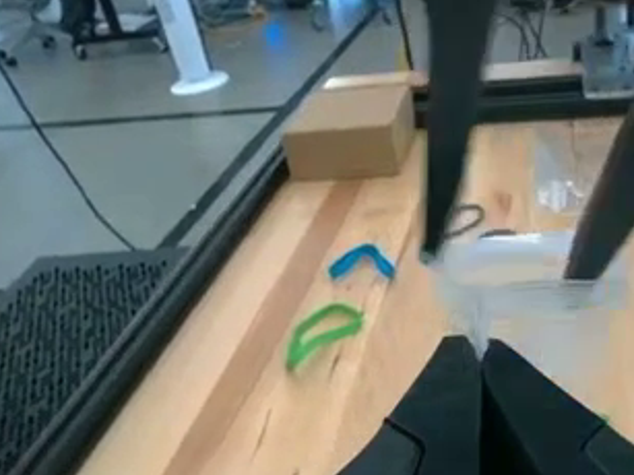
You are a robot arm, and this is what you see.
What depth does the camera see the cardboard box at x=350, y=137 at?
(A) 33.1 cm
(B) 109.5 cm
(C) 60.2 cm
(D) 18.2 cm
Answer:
C
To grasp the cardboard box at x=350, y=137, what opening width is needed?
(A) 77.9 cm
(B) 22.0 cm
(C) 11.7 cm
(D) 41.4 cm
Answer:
C
